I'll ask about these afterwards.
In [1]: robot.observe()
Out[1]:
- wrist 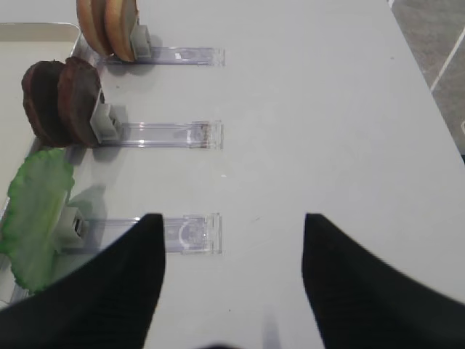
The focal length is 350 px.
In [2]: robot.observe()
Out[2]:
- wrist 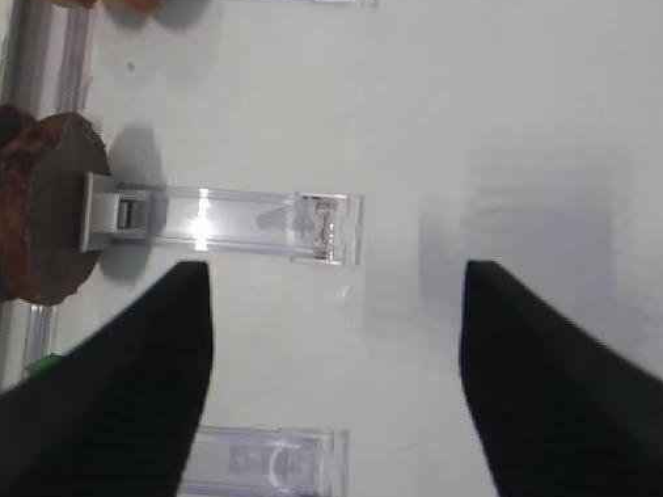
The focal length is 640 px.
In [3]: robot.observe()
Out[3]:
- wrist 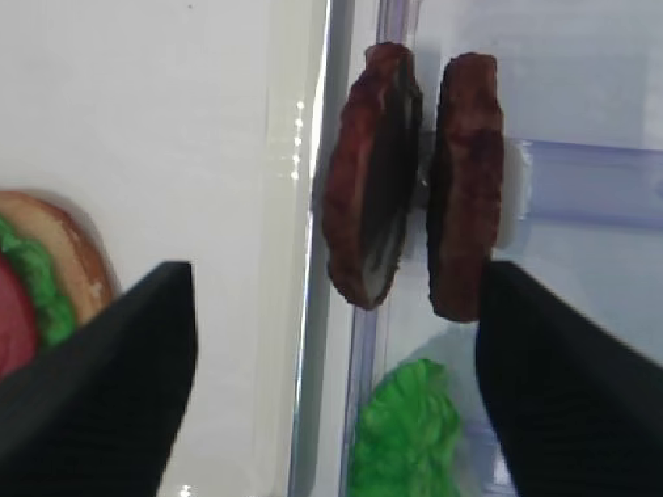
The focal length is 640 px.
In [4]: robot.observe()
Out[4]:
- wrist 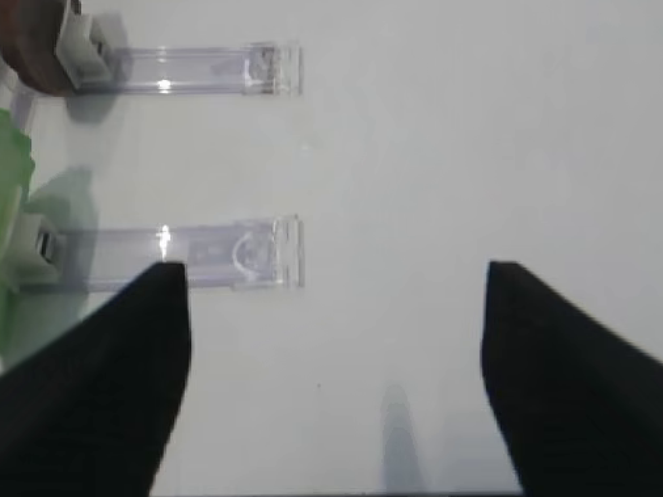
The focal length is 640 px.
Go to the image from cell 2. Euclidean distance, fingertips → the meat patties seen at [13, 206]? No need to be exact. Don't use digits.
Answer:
one hundred ninety-four millimetres
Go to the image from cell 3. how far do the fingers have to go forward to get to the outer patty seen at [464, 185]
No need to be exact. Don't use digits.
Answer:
fifty-nine millimetres
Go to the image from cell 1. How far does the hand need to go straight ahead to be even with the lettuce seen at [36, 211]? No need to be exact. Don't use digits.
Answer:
one hundred thirty-eight millimetres
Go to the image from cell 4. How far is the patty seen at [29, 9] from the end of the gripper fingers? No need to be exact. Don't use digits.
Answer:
two hundred eighty-eight millimetres
